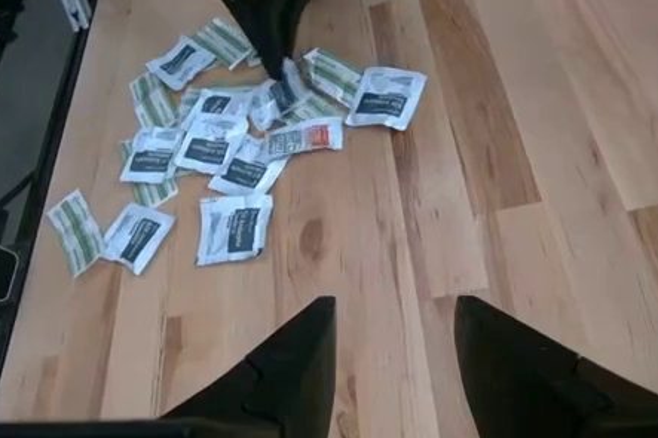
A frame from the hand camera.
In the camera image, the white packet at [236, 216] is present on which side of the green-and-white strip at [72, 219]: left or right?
right
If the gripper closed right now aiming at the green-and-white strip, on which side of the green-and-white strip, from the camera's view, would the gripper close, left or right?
right
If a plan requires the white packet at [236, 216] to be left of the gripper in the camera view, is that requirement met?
yes
